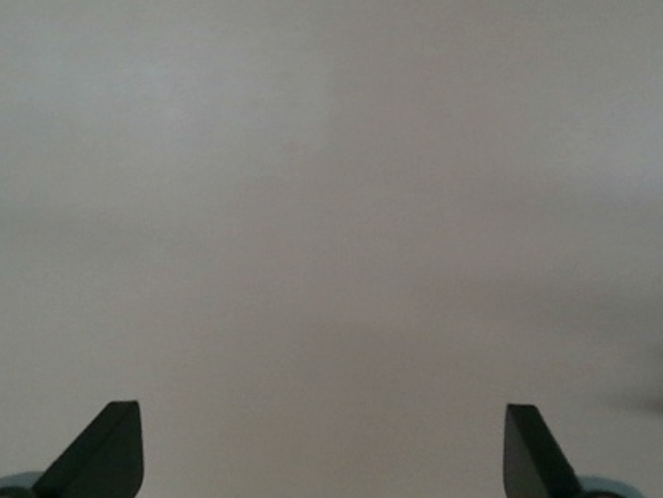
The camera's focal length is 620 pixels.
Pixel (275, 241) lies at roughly 56.2 cm from the camera.
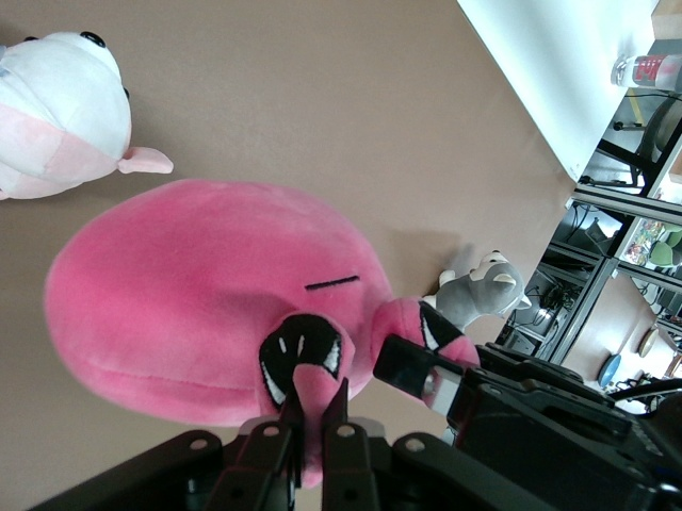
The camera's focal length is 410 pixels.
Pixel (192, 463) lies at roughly 10.4 cm from the camera.
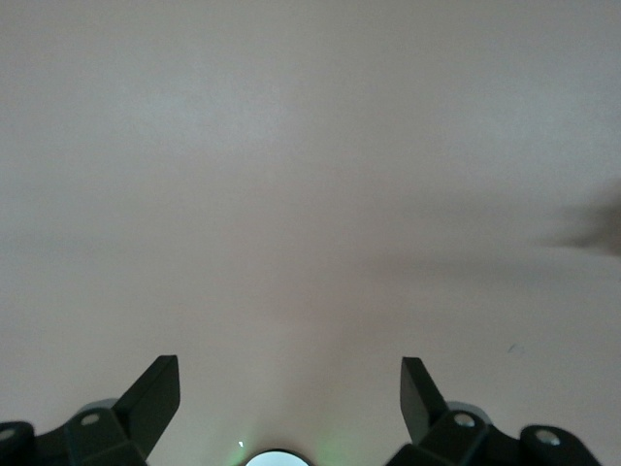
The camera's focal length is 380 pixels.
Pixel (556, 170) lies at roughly 56.6 cm from the camera.
